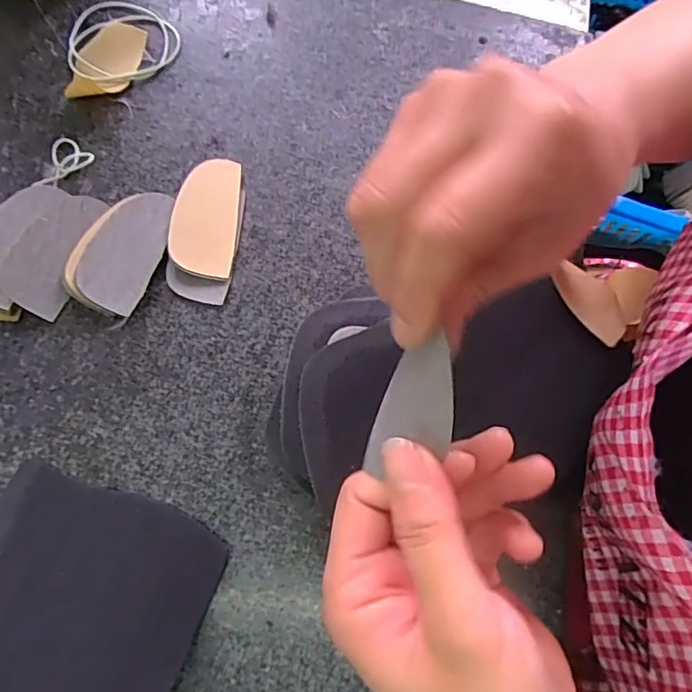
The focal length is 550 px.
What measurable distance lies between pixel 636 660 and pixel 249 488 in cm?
18.6

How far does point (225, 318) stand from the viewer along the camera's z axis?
0.972 ft

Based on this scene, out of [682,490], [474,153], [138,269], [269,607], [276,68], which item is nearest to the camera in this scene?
[474,153]

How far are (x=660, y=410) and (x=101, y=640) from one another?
0.26 meters

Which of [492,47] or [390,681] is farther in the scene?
[492,47]

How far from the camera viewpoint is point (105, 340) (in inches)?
11.38

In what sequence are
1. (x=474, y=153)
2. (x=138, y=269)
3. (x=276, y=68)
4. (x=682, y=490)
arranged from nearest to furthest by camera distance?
(x=474, y=153) → (x=682, y=490) → (x=138, y=269) → (x=276, y=68)

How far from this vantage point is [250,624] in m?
0.26

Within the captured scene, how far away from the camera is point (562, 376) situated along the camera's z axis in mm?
293

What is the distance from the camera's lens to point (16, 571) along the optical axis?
0.828 ft

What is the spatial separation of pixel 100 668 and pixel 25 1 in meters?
0.38

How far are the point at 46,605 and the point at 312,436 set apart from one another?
0.14m

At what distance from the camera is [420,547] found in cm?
17.3

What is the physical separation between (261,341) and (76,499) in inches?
4.69

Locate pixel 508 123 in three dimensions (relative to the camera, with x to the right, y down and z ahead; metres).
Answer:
(0.047, -0.064, 0.157)

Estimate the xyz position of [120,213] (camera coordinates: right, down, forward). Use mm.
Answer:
(-122, -72, 295)

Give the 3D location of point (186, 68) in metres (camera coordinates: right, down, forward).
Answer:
(-0.097, -0.169, 0.333)

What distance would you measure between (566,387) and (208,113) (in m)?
0.26

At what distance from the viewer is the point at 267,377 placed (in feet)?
0.95

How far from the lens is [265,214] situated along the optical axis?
1.028 ft

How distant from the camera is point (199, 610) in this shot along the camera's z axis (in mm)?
255

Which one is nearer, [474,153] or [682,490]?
[474,153]
